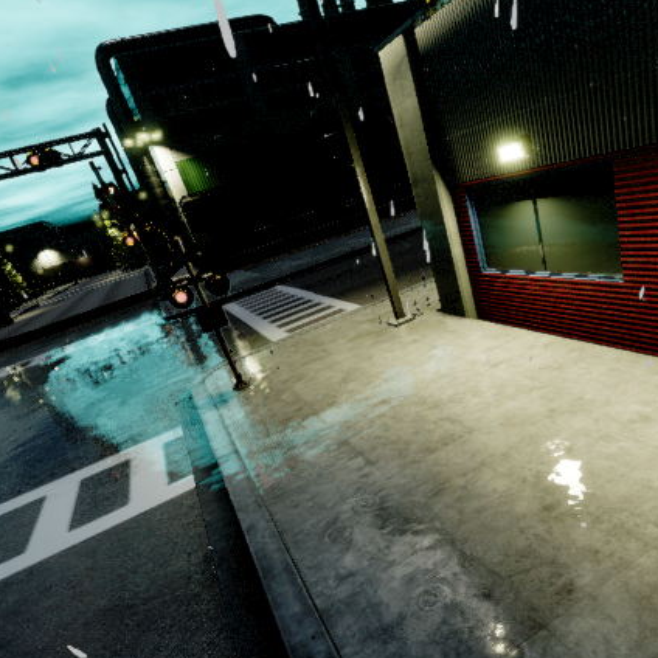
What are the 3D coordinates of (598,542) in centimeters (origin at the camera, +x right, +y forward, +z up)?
(209, 345, -165)

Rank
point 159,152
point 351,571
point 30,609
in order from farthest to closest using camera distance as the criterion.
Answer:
1. point 159,152
2. point 30,609
3. point 351,571

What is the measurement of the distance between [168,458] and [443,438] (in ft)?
16.6

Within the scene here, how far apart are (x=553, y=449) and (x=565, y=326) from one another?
3.27 metres

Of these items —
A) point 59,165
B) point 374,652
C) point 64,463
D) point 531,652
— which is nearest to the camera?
point 531,652

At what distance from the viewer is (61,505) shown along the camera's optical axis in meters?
8.23

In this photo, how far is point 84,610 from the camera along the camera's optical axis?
17.6ft

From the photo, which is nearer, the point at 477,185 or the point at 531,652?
the point at 531,652

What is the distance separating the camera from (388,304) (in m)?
12.7

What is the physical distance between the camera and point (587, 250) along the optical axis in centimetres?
673

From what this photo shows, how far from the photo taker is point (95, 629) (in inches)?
197

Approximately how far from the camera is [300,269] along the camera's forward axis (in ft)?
81.0

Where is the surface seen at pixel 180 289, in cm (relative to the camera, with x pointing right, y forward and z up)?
(-252, 925, 62)

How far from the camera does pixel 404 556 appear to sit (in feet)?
13.3

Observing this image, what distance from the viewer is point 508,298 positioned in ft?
28.1

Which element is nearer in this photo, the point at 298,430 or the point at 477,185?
the point at 298,430

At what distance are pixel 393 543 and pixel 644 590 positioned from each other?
6.73 ft

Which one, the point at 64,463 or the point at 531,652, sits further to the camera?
the point at 64,463

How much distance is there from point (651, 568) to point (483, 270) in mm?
6625

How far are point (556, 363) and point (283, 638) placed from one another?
195 inches

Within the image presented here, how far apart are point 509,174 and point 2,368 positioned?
26.2m

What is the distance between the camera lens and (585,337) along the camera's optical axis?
709cm

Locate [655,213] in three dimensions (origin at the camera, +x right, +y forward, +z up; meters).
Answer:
(3.75, 5.47, 1.32)
